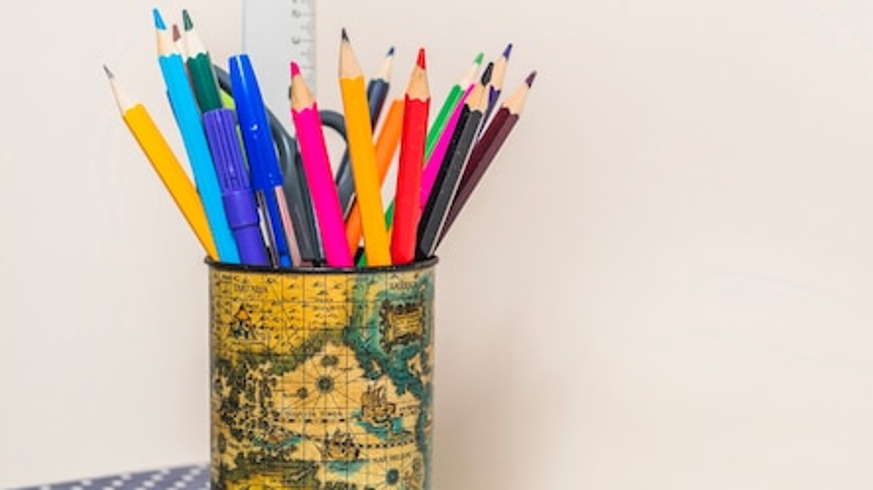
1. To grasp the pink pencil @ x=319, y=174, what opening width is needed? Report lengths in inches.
0.3 in.
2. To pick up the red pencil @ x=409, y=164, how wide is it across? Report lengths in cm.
0.8 cm.
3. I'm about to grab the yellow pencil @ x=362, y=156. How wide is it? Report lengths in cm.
0.8 cm.
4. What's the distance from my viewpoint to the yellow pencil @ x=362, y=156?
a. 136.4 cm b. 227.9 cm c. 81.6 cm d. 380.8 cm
c. 81.6 cm
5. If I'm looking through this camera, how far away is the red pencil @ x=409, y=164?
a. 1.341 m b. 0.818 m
b. 0.818 m
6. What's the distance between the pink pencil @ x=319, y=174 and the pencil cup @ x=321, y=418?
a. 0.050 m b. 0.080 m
b. 0.080 m
